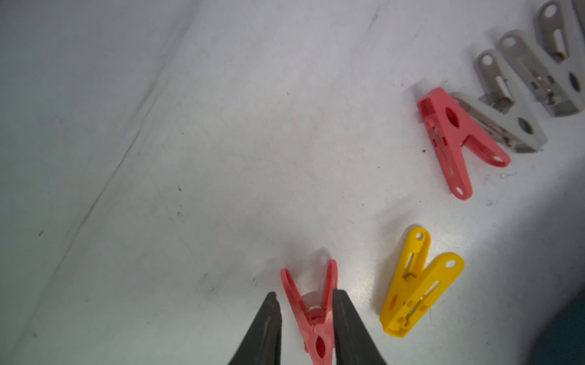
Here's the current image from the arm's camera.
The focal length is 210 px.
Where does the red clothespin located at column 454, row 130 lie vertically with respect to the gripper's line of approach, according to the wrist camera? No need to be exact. up: 64 millimeters
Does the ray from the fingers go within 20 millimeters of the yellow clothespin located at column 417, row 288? no
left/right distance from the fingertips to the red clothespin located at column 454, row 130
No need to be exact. right: 75 millimeters
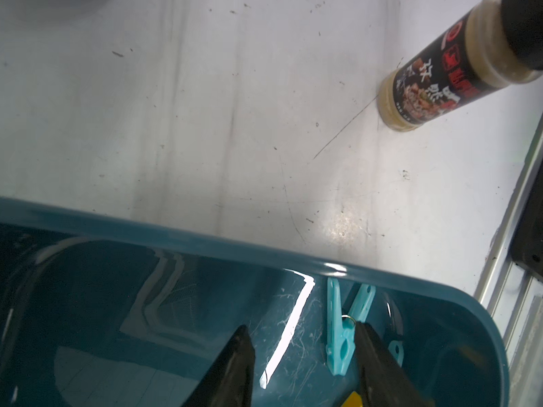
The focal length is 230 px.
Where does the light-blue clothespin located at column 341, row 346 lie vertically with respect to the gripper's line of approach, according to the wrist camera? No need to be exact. down: 50 millimeters
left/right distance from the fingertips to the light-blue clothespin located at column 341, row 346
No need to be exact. right: 26 millimeters
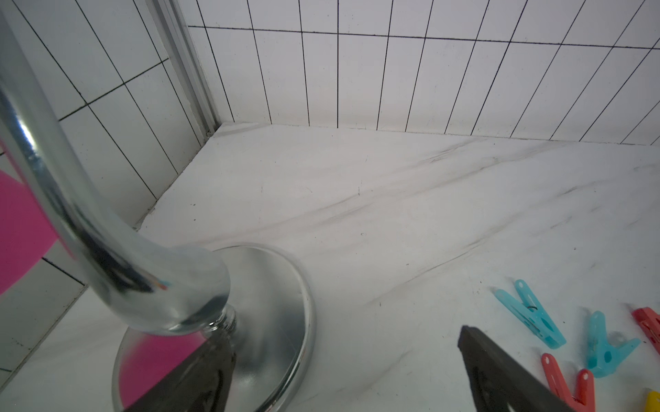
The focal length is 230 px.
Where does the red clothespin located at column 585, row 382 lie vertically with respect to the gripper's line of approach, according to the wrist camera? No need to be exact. down: 106 millimeters
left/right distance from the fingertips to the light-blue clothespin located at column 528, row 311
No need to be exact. right: 167 millimeters
